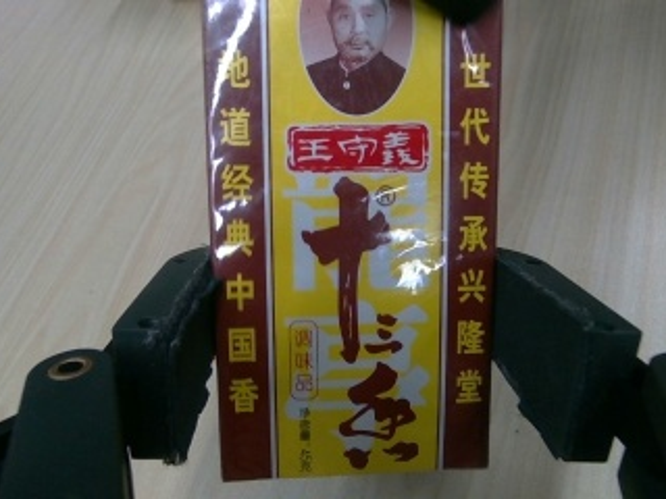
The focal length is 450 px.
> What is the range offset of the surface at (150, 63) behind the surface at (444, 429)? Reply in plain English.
About 0.202 m further away.
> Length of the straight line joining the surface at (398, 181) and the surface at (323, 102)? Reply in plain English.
It's about 0.020 m.
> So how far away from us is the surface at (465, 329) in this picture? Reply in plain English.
It's roughly 0.088 m from the lens.
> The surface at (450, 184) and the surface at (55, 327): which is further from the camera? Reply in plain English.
The surface at (55, 327), by depth.
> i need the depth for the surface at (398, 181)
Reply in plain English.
About 0.085 m from the camera.
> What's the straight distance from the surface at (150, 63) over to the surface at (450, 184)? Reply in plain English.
Approximately 0.274 m.
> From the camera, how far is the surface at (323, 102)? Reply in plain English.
It's 0.083 m away.
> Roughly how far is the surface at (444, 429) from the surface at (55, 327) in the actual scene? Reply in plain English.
It comes to 0.201 m.
